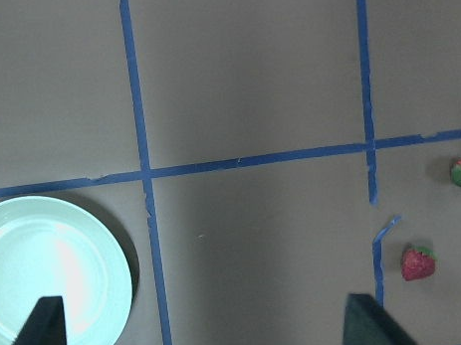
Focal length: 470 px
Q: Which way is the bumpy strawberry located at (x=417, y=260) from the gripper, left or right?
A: right
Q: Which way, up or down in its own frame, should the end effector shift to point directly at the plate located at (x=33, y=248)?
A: down
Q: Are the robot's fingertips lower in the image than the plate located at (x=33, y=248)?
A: yes
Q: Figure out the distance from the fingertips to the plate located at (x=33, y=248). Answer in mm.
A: 380
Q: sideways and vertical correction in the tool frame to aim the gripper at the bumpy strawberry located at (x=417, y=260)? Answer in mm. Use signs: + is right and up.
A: (237, -95)
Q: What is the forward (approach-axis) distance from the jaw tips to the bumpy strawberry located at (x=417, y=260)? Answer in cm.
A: 31.3
